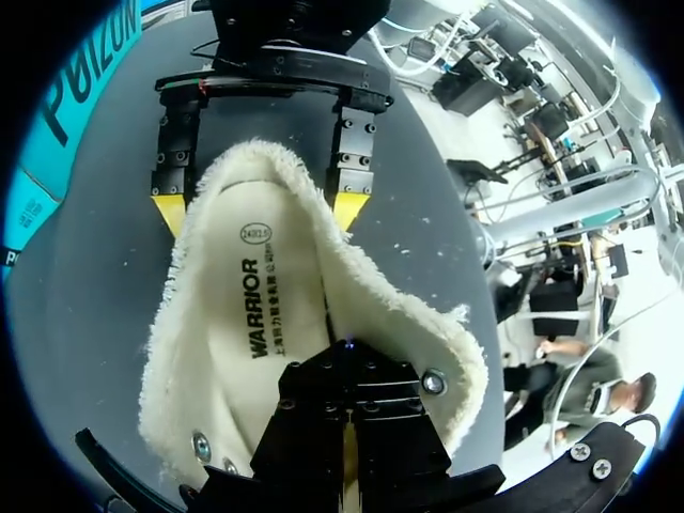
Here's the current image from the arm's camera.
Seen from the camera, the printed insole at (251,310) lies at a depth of 4.3 in.
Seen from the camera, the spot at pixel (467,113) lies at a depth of 66.1 in.
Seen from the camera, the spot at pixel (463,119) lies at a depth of 71.1 in.
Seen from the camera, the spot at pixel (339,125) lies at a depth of 4.5 in.
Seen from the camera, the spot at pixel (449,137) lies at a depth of 61.3 in.
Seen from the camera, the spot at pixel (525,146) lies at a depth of 89.1 in.
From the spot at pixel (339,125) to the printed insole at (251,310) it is 4.5 in.
